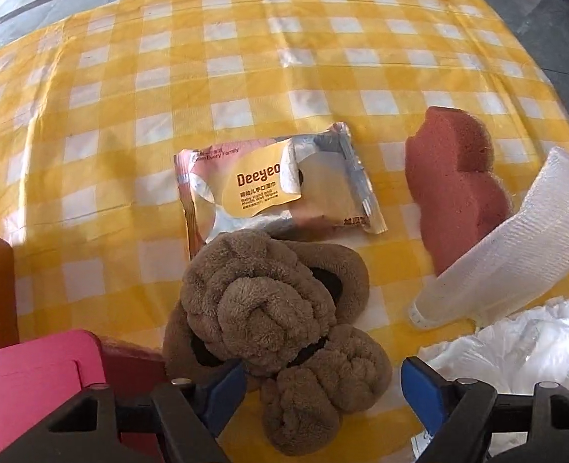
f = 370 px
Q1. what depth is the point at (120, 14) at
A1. 30.9cm

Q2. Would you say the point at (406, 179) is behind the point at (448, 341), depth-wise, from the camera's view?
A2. yes

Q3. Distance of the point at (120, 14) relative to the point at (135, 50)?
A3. 7.2cm

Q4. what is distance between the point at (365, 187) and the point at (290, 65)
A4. 12.6cm

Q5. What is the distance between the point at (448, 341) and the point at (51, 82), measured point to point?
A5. 38.5cm

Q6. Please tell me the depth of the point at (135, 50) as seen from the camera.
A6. 29.0cm

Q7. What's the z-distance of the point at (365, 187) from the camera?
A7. 24.2cm

